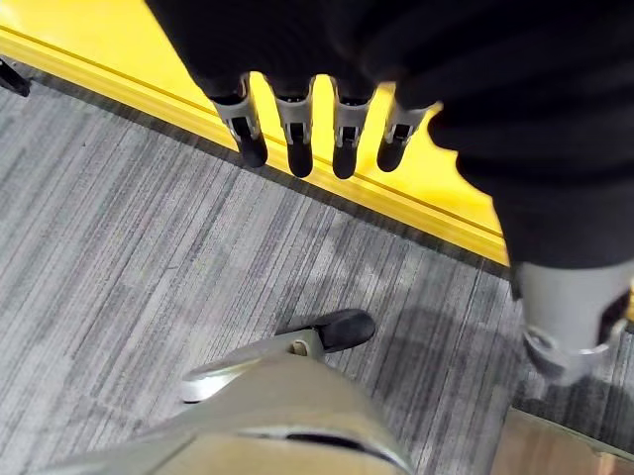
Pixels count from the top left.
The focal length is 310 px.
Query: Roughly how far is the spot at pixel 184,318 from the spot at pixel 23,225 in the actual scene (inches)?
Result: ~14.9 in.
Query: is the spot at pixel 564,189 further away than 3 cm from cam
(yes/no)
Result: Yes.
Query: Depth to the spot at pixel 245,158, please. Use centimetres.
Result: ~15.5 cm.
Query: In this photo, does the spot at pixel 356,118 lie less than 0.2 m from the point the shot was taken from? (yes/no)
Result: Yes.
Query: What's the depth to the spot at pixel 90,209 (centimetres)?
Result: ~61.0 cm.
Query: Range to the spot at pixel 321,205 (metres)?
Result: ~0.607 m.
